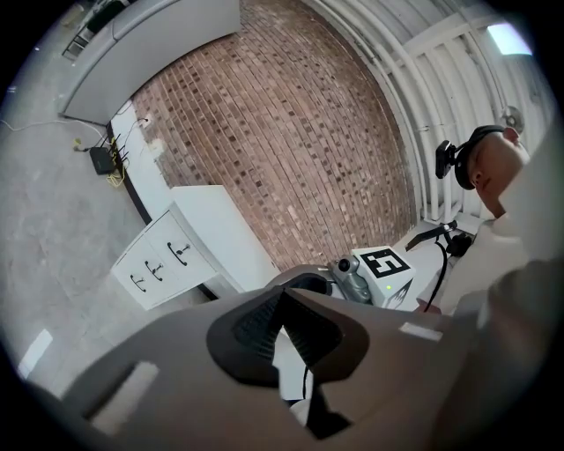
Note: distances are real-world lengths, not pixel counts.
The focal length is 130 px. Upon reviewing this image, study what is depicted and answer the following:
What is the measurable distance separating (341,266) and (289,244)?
0.612 metres

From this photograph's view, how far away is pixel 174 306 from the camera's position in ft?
1.891

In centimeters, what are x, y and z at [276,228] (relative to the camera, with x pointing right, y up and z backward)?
(-3.8, -2.8, -77.1)

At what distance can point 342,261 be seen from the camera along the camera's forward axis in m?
0.193

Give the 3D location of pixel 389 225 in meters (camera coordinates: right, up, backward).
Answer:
(0.794, -0.016, -0.838)

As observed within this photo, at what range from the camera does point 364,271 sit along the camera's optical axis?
0.544 feet

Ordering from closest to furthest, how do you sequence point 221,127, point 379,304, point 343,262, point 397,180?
1. point 379,304
2. point 343,262
3. point 221,127
4. point 397,180

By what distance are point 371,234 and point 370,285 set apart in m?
0.885

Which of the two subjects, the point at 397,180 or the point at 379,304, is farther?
the point at 397,180

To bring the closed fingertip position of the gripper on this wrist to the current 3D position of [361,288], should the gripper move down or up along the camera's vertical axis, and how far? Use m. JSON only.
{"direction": "down", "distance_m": 0.035}

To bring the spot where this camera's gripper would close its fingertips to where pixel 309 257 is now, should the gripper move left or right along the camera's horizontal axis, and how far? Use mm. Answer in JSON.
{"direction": "right", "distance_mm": 167}

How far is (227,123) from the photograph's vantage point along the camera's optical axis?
579mm

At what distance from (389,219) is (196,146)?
1.330 metres

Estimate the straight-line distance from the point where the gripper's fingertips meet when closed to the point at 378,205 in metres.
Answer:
1.010

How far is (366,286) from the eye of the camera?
15.6cm

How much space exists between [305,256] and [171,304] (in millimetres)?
872

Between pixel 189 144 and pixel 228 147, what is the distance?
0.715 ft

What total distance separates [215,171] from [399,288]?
80.3cm

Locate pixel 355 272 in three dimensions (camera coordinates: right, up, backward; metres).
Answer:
(0.109, -0.073, -0.178)

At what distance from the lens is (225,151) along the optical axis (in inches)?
24.48

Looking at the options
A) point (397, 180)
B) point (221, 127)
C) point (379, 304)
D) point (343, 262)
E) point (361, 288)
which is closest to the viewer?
point (379, 304)

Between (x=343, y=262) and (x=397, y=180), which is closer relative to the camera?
(x=343, y=262)

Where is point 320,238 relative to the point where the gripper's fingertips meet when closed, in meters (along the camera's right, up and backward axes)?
(0.229, -0.039, -0.709)

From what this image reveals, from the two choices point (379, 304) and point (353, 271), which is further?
point (353, 271)

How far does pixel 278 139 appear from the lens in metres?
0.650

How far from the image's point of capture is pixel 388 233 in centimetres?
83.9

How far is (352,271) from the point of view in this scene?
0.178 m
